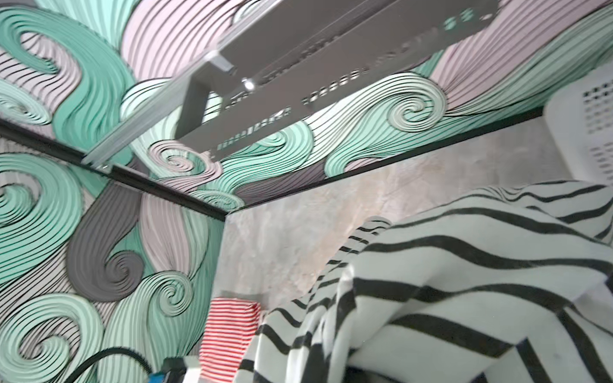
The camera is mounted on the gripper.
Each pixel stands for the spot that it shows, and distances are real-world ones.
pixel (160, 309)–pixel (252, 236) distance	31.3 centimetres
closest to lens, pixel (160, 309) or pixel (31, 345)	pixel (31, 345)
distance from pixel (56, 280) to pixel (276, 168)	54.0 centimetres
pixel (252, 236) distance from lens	86.6 centimetres
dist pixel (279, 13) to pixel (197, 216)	75.3 centimetres
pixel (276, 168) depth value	76.0 centimetres
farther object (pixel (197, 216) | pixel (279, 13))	pixel (197, 216)
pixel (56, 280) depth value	69.2 centimetres
